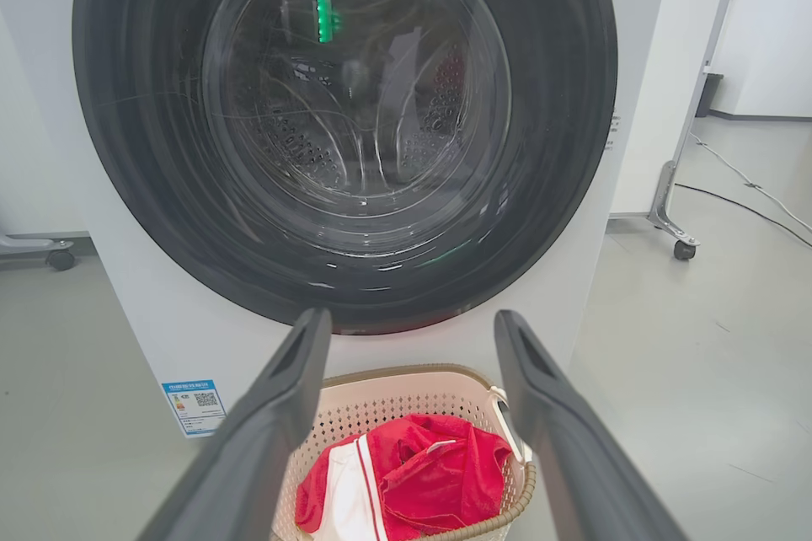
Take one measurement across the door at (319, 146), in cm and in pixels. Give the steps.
Actual size ~ 45.6 cm
Edges: (95, 146), (602, 146)
Size in pixels = 602 - 95 = 507 px
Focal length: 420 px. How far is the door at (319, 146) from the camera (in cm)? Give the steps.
Distance = focal length * actual size / size in pixels = 420 * 45.6 / 507 = 37.8 cm
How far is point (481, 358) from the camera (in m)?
0.577
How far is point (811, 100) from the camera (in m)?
2.920
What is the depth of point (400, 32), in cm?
39.1
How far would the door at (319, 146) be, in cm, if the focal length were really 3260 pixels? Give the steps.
Distance = focal length * actual size / size in pixels = 3260 * 45.6 / 507 = 293.2 cm
